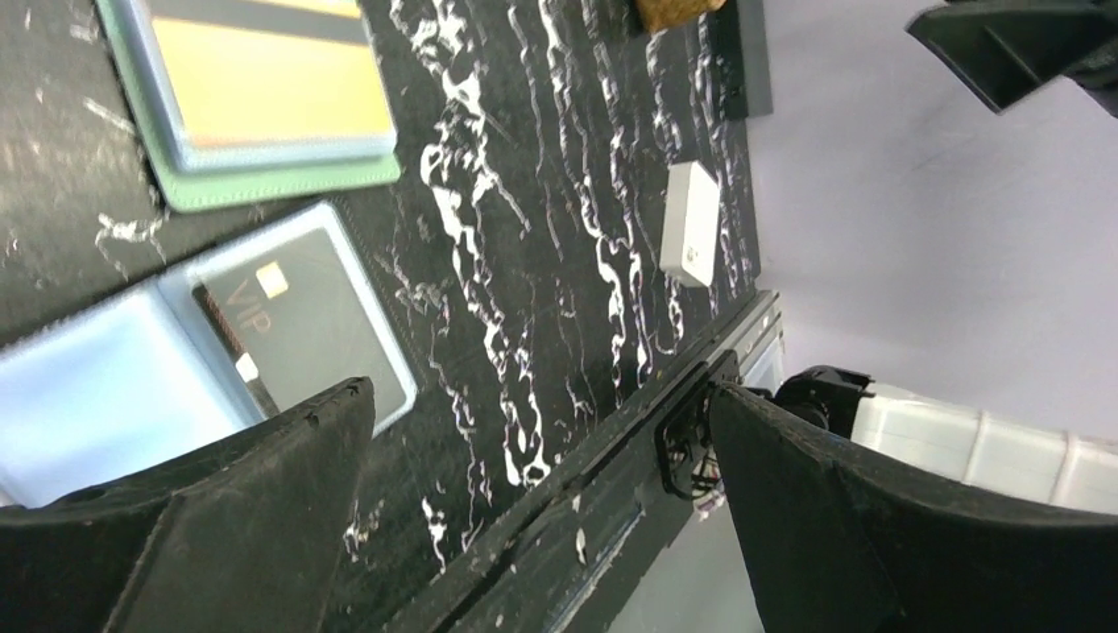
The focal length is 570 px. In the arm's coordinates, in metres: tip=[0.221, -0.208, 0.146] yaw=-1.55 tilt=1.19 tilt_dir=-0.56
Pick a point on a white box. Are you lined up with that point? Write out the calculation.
White box: pixel (688, 244)
Going straight down, the gripper lands at: (293, 370)
Offset right in the image ≈ 0.366 m
Offset up in the image ≈ 0.092 m
Image right, in the arm's axes = (cos(yaw), sin(yaw)) = (cos(-1.55), sin(-1.55)) = (0.021, -1.000)
Image up, in the arm's axes = (-sin(yaw), cos(yaw)) = (1.000, 0.021)
Move = offset right · image right + offset up · image up = 0.366 · (0.021, -1.000) + 0.092 · (1.000, 0.021) = (0.100, -0.364) m
New position = tip + move = (0.221, -0.208) + (0.100, -0.364) = (0.321, -0.572) m
Distance to move = √(0.100² + (-0.364)²) = 0.377 m
Lined up (within 0.02 m)? 0.377 ≥ 0.02, so no
